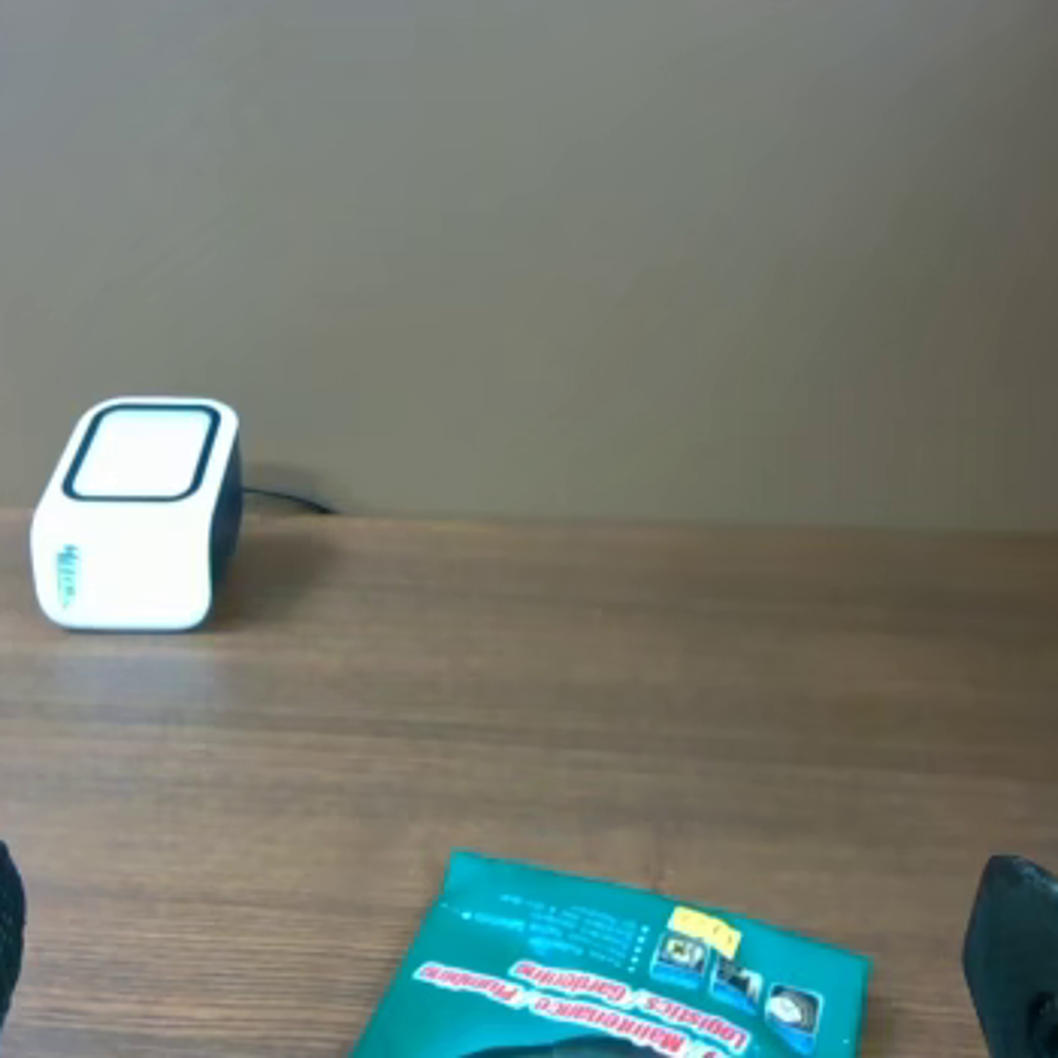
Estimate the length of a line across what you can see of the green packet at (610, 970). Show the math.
True size ≈ 14.0 cm
Edges: (400, 970), (866, 970)
Size in pixels = 866 - 400 = 466 px
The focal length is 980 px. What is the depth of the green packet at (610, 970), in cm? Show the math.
Depth = focal length · true size / size in pixels = 980 · 14.0 / 466 = 29.4 cm
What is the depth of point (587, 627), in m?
0.521
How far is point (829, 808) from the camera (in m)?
0.393
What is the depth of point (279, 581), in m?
0.559
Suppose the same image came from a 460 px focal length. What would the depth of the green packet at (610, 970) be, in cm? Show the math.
Depth = focal length · true size / size in pixels = 460 · 14.0 / 466 = 13.8 cm
